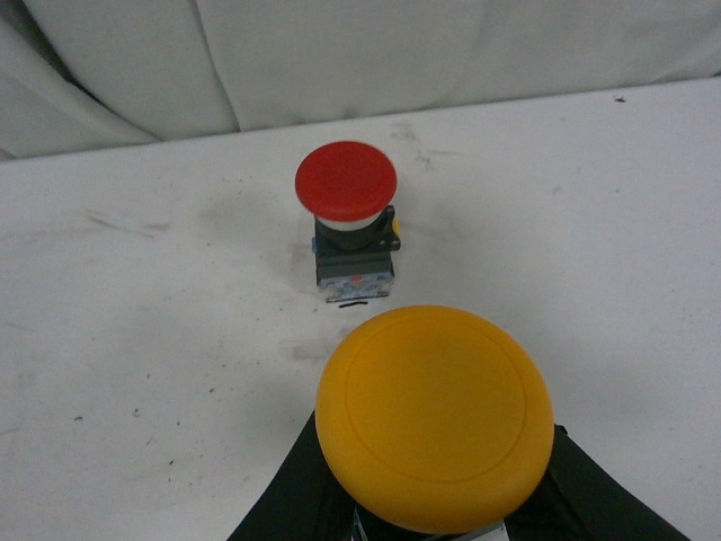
- What's the distance from my viewpoint to the surface at 423,417 in centimeters? Tell me briefly.
- It's roughly 6.7 centimetres from the lens.
- What's the distance from my viewpoint to the surface at 119,491 in centimeters? Tell me briefly.
- It's roughly 18.5 centimetres from the lens.
- What's the distance from my viewpoint to the surface at 585,169 in centimeters? Tell me briefly.
- It's roughly 26.4 centimetres from the lens.
- What's the distance from my viewpoint to the surface at 130,265 in centimeters? Tell me briefly.
- It's roughly 23.8 centimetres from the lens.
- What's the distance from my viewpoint to the surface at 131,159 in centimeters? Tell me briefly.
- It's roughly 27.5 centimetres from the lens.
